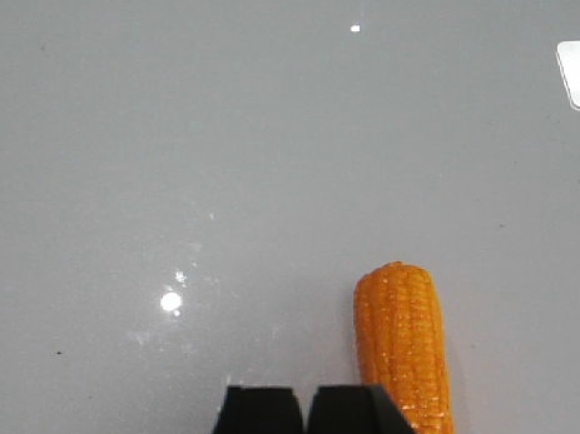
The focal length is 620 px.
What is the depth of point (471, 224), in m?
0.381
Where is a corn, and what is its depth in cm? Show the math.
Pixel: (397, 313)
Edges: (360, 373), (445, 363)
Apparent size = √((445 − 360)² + (373 − 363)²) = 86 px
Actual size ≈ 4.0 cm
Depth = focal length × actual size ÷ apparent size = 620 × 4.0 ÷ 86 = 28.8 cm
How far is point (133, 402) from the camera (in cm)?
33.1
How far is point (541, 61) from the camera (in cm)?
45.6
